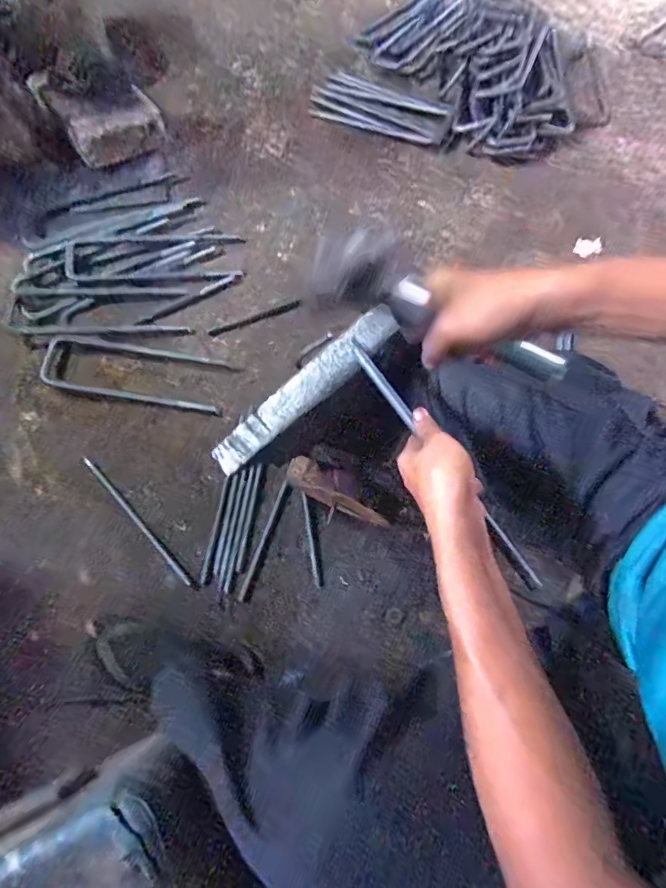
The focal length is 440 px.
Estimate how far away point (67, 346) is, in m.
0.859
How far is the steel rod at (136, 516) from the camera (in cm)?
78.3
